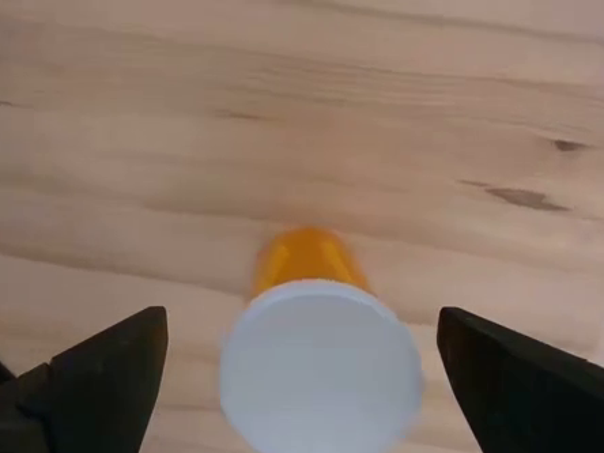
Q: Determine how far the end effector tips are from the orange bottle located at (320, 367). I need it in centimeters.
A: 1.8 cm
